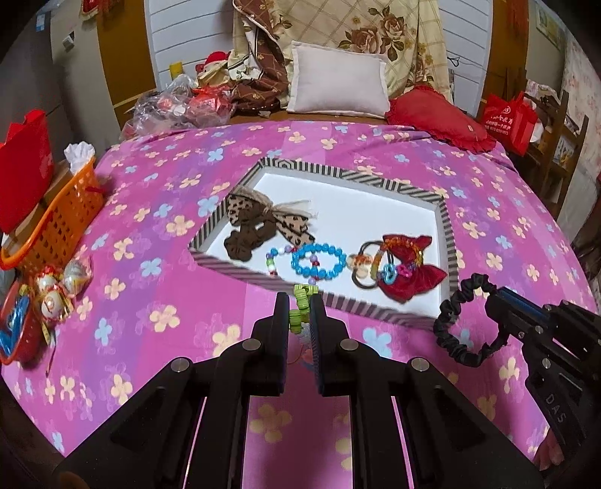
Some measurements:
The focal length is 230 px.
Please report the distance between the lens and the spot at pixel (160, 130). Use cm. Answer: 63.4 cm from the camera.
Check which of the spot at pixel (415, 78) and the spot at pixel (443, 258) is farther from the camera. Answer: I'd go with the spot at pixel (415, 78).
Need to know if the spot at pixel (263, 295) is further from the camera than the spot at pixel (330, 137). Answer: nope
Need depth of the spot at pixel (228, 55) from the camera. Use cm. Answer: About 72.6 cm from the camera.
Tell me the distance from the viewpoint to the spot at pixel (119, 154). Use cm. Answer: 52.2 cm or so.
